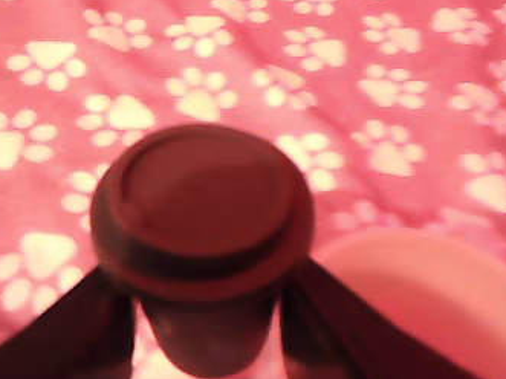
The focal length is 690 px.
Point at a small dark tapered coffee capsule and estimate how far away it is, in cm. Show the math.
Position in the image: (204, 211)
Endpoints: (136, 295), (300, 175)
Apparent span = √((300 - 136)² + (295 - 175)²) = 203 px
True span ≈ 3.1 cm
Distance = focal length × true span / apparent span = 690 × 3.1 / 203 = 10.5 cm
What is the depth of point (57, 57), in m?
0.321
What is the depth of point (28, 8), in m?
0.339
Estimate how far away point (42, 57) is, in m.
0.320
